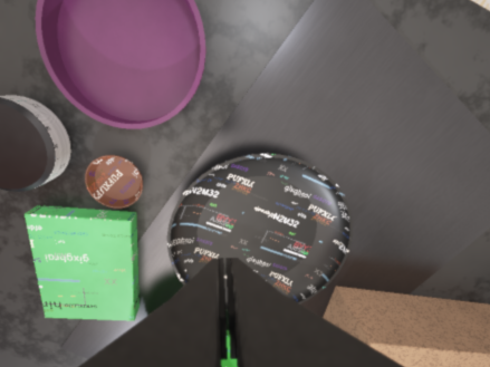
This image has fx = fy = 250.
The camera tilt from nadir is 21 deg.
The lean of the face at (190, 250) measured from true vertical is 64 deg.
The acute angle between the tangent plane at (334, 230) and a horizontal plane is 34 deg.
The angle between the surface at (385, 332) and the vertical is 0 deg.
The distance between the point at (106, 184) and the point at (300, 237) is 22.6 cm.
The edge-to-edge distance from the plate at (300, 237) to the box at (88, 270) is 3.9 cm.
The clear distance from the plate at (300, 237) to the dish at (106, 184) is 3.9 cm.
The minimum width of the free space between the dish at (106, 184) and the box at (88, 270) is 0.9 cm.
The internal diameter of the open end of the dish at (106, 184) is 5.4 cm.
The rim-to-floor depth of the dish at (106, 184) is 1.0 cm.
